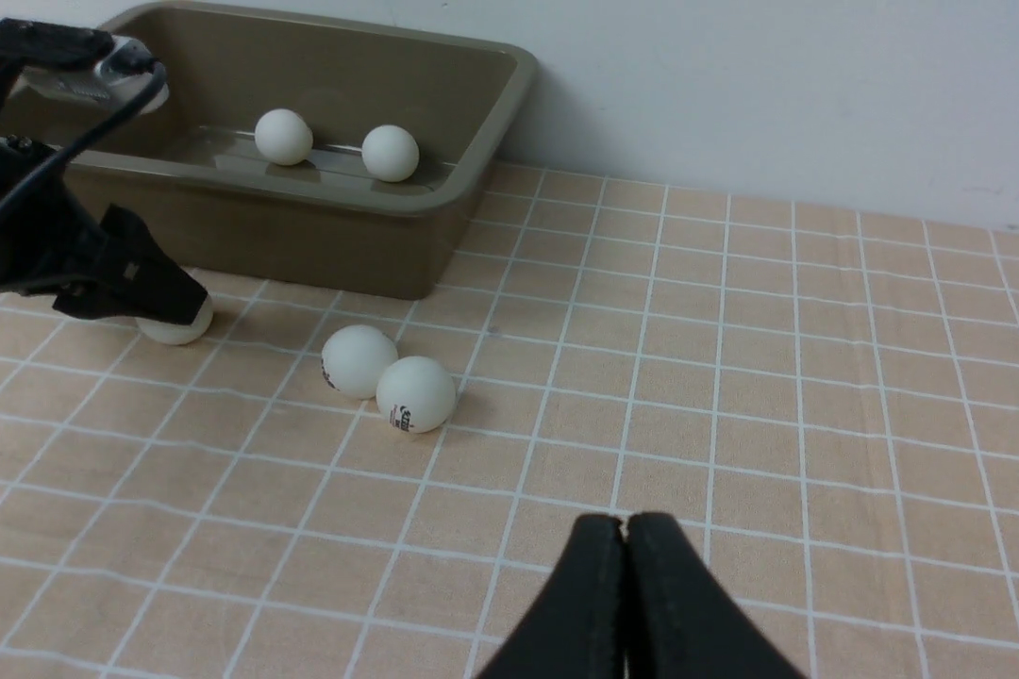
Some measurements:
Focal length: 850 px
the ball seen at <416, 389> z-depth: 0.435 m
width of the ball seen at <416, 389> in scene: 0.039 m
